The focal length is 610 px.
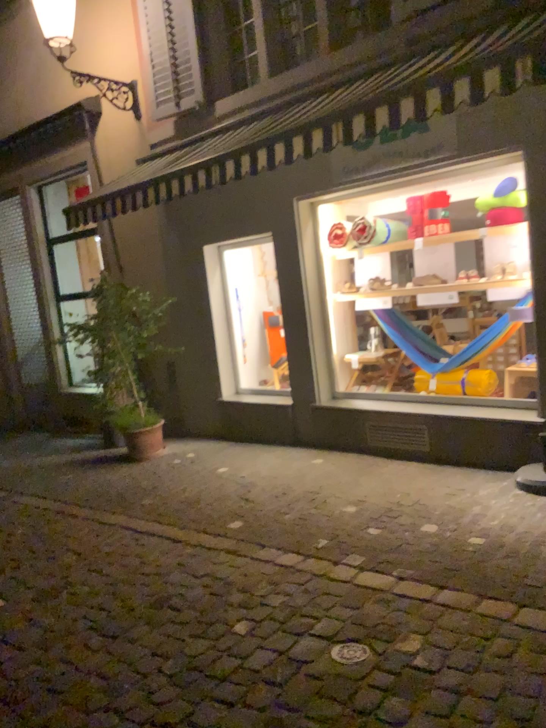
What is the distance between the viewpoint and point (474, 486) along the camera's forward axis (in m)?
4.36

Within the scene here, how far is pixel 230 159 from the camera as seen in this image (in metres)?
4.60

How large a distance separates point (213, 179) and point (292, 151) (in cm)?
89

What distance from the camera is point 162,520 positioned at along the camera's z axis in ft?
15.2

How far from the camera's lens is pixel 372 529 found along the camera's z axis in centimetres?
393

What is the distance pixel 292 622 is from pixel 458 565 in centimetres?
98

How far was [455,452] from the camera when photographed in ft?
16.3

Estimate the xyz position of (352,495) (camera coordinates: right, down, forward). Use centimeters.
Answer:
(61, 104, 456)

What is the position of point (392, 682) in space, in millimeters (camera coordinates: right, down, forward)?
(487, 1315, 2457)

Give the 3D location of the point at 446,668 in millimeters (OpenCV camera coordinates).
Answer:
(717, 1281, 2502)

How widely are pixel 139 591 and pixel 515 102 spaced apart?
4.05m

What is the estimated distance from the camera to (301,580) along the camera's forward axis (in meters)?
3.41

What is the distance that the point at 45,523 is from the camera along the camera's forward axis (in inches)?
195

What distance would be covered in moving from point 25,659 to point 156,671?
2.35 ft

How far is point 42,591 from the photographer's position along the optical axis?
371 cm

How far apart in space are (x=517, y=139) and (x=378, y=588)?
322 centimetres

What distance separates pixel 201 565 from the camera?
12.3ft
